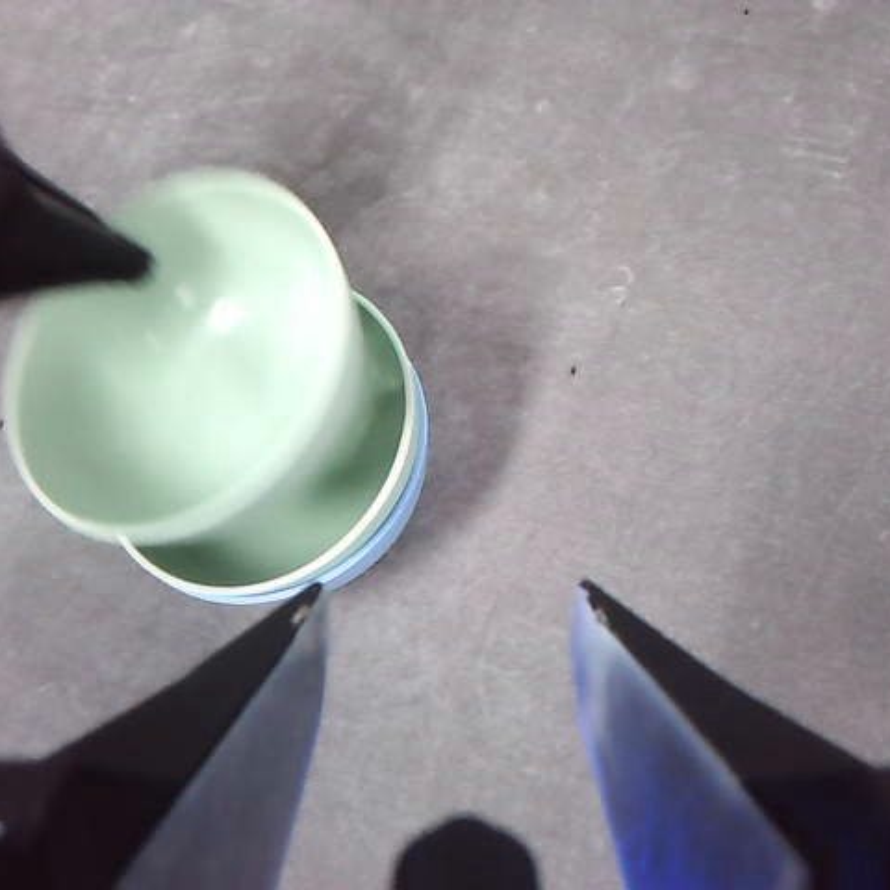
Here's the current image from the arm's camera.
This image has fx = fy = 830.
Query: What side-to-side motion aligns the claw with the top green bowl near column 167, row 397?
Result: left by 11.7 centimeters
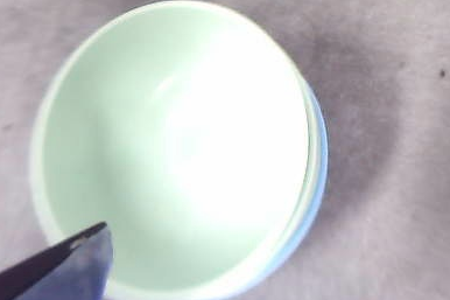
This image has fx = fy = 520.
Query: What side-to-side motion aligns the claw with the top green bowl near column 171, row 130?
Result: left by 6.9 centimeters
